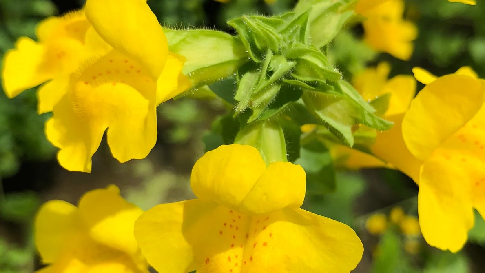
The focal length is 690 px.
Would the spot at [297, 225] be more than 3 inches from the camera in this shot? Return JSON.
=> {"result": true}
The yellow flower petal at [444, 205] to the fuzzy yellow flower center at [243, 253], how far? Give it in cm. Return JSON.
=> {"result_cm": 3.5}
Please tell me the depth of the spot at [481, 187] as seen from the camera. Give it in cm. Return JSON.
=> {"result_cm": 12.1}
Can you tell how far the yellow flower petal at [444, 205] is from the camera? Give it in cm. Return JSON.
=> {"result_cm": 11.5}
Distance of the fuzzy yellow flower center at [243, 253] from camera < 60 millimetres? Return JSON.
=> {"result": false}
